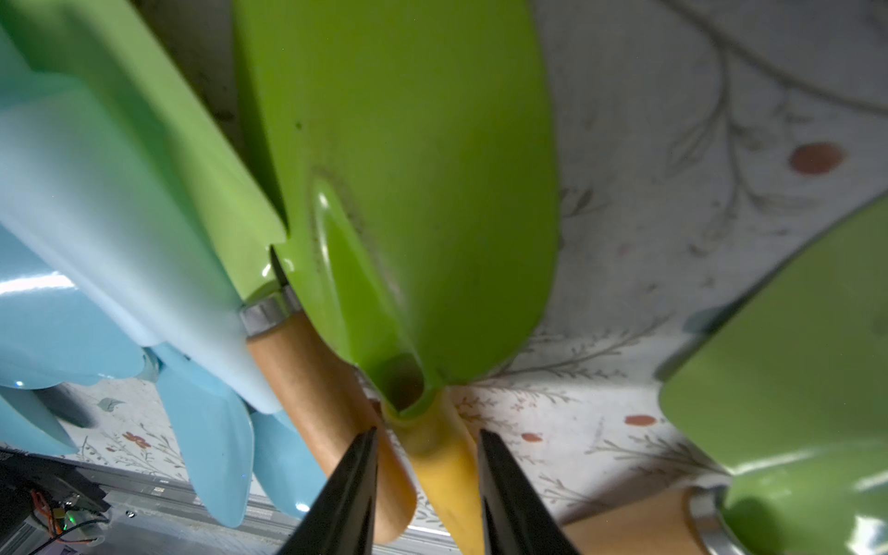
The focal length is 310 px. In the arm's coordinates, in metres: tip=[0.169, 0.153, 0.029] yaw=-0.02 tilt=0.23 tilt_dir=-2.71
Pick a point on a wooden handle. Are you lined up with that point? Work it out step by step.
Wooden handle: at (317, 384)
Going straight down, the gripper lands at: (445, 388)
Offset right in the picture ≈ -0.031 m
Offset up in the picture ≈ 0.024 m
Picture right, in the arm's axes = (cos(yaw), sin(yaw)) = (cos(-0.02), sin(-0.02)) = (1.000, -0.020)
Picture up, in the arm's axes = (-sin(yaw), cos(yaw)) = (0.020, 1.000)
Move = offset right × picture right + offset up × picture up = -0.031 × (1.000, -0.020) + 0.024 × (0.020, 1.000) = (-0.031, 0.025) m
Target = tip + move = (0.169, 0.153) + (-0.031, 0.025) = (0.138, 0.178) m
Distance to move = √((-0.031)² + 0.025²) = 0.040 m
Lined up (within 0.02 m)? 0.040 ≥ 0.02, so no
